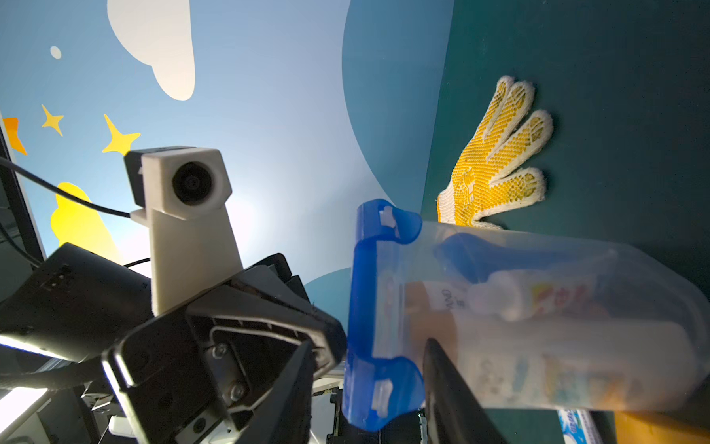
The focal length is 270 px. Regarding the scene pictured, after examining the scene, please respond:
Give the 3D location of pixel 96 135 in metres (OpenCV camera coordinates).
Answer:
(-0.566, -0.178, 0.589)

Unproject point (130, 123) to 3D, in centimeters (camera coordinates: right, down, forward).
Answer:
(-48.3, -19.9, 57.6)

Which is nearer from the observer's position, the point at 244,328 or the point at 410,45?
the point at 244,328

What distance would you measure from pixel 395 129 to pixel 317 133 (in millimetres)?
167

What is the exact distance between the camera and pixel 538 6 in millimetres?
217

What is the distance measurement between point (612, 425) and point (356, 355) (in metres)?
0.154

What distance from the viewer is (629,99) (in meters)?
0.140

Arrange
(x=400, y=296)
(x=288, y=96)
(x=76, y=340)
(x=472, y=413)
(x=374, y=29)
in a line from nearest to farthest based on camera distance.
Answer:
(x=472, y=413)
(x=400, y=296)
(x=76, y=340)
(x=374, y=29)
(x=288, y=96)

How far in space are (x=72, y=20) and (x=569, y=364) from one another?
0.851 metres

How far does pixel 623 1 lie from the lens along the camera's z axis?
0.144 metres

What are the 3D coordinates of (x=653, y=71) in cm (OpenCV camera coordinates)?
(15.2, -7.1, 12.8)

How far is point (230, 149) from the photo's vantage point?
58.7cm

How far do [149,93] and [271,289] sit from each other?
635 millimetres

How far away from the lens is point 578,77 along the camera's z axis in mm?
174

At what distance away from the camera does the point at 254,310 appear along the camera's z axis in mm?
122

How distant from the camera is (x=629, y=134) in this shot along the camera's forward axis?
13.9 cm

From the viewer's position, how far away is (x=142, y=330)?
120mm

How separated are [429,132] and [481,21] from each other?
0.235 m

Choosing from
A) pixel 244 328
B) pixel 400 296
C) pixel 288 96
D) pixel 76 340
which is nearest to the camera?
pixel 400 296

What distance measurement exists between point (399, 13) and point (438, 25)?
0.075 meters

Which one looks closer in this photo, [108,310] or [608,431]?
[608,431]

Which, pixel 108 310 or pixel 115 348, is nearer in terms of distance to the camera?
pixel 115 348

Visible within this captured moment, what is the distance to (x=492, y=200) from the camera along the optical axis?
0.884ft
